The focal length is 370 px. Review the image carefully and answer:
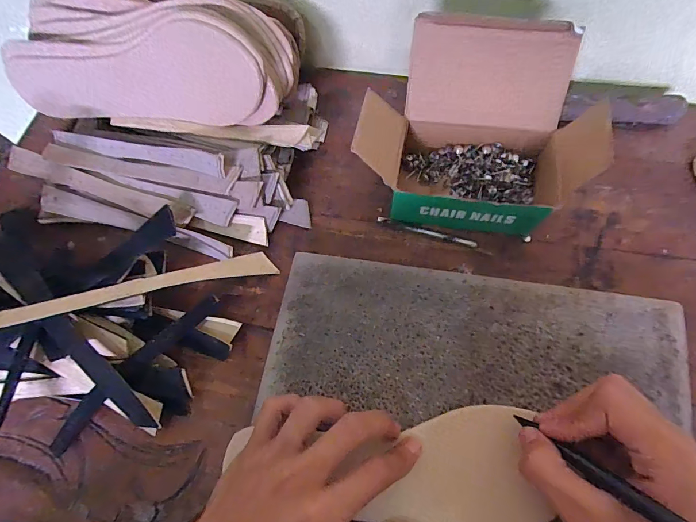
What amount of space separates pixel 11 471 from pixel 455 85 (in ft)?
1.47

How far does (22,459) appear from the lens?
0.28 m

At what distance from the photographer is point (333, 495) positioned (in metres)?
0.19

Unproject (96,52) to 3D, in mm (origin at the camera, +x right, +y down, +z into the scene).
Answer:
(-208, -172, 321)

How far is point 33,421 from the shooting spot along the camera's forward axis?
28.8cm

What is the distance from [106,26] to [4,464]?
1.162ft

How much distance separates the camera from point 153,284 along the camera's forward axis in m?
0.28

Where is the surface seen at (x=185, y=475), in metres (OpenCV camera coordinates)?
(-0.118, 0.157, 0.263)

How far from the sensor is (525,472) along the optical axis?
19.1cm

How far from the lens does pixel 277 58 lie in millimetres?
304

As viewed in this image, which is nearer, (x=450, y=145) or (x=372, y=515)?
(x=372, y=515)

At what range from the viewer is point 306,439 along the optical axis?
0.21 metres

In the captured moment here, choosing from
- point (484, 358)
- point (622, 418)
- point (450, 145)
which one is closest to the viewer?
point (622, 418)

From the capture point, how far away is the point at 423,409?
0.25m

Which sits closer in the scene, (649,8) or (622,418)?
(622,418)

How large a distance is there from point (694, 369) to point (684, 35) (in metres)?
0.27

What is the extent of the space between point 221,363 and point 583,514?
249 millimetres

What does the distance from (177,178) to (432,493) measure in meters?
0.32

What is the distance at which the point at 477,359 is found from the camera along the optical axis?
0.863 feet

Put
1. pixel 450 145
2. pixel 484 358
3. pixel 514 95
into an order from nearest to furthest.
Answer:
pixel 484 358, pixel 514 95, pixel 450 145

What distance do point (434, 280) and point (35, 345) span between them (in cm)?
29.2

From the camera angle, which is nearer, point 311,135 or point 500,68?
point 500,68

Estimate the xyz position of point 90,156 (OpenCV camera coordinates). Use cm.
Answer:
(-23.5, -9.5, 34.8)
